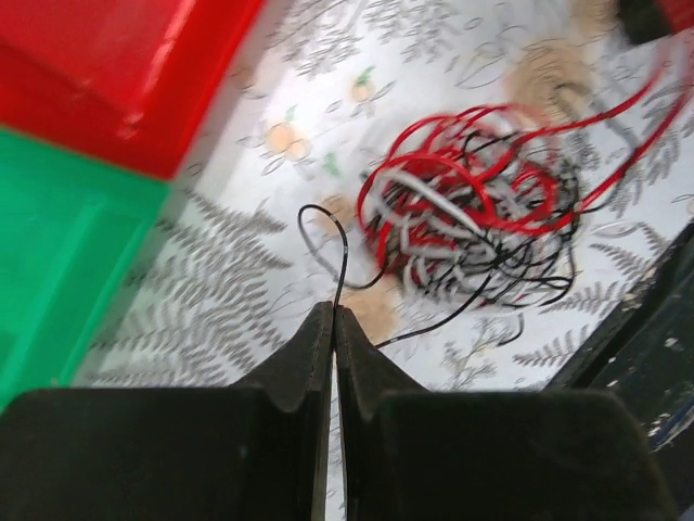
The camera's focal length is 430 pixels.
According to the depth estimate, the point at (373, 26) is 18.5cm from the camera.
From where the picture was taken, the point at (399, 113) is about 19.5cm away.
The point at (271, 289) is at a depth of 21.2cm.
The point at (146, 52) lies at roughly 17.8cm from the camera.
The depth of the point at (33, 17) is 17.2cm.
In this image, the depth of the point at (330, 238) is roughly 20.8cm.
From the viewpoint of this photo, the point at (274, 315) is 21.6cm away.
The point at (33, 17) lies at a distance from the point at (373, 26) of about 14.1cm.
